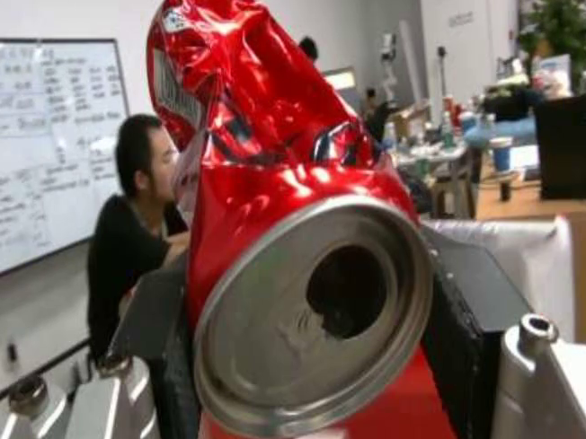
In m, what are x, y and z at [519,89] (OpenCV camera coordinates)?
(1.230, -0.532, 2.443)

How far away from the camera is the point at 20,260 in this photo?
220.8 centimetres

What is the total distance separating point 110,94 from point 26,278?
974mm

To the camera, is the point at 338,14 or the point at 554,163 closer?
the point at 554,163

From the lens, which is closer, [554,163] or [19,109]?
[554,163]

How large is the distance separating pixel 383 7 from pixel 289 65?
638.7cm

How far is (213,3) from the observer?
12.4cm

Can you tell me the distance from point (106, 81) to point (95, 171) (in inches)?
17.33

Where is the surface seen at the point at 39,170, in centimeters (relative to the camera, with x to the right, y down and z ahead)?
(-138.7, -20.2, 229.9)

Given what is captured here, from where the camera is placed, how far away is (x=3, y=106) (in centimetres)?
215.9

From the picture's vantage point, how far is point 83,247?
267.6 centimetres

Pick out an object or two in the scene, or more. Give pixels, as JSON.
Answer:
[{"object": "crushed red soda can", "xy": [270, 192]}]

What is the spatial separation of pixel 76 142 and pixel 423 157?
1.991 m

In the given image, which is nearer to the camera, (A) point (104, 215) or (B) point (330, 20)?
(A) point (104, 215)

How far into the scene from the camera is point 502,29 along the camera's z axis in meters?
5.330

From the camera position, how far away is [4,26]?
2.273 metres

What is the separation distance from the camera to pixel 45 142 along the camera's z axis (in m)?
2.334

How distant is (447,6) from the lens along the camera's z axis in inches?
219.99
